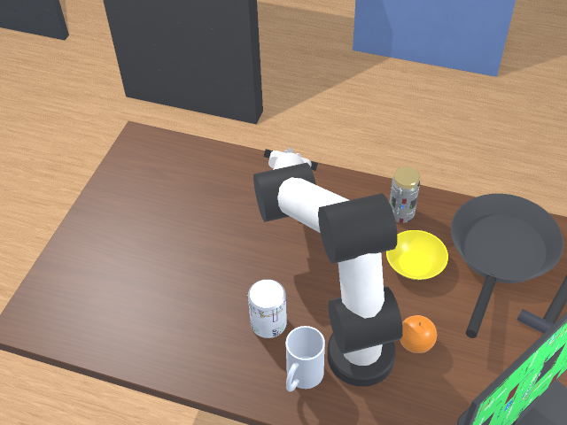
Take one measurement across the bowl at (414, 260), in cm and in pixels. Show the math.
True size ~ 11.6 cm
Edges: (404, 277), (432, 234)
Apparent size = sqrt((432 - 404)**2 + (277 - 234)**2) = 51 px
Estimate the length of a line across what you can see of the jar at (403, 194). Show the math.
True size ~ 5.8 cm
Edges: (391, 192), (417, 197)
Apparent size = sqrt((417 - 391)**2 + (197 - 192)**2) = 26 px
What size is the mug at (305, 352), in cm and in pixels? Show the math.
True size ~ 12.4 cm
Edges: (305, 326), (305, 388)
Apparent size = 388 - 326 = 62 px
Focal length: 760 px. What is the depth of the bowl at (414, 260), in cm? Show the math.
Depth = focal length * true size / apparent size = 760 * 11.6 / 51 = 172.9 cm
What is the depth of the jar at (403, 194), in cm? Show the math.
Depth = focal length * true size / apparent size = 760 * 5.8 / 26 = 169.5 cm
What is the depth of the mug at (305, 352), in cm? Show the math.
Depth = focal length * true size / apparent size = 760 * 12.4 / 62 = 152.0 cm
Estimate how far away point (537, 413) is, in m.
1.422
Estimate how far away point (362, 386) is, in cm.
147.2
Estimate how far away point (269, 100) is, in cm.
328.5
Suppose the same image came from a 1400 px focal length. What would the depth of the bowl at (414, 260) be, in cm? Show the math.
Depth = focal length * true size / apparent size = 1400 * 11.6 / 51 = 318.4 cm
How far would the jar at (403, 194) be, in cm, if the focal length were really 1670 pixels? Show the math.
Depth = focal length * true size / apparent size = 1670 * 5.8 / 26 = 372.5 cm
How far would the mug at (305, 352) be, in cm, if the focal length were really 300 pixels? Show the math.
Depth = focal length * true size / apparent size = 300 * 12.4 / 62 = 60.0 cm
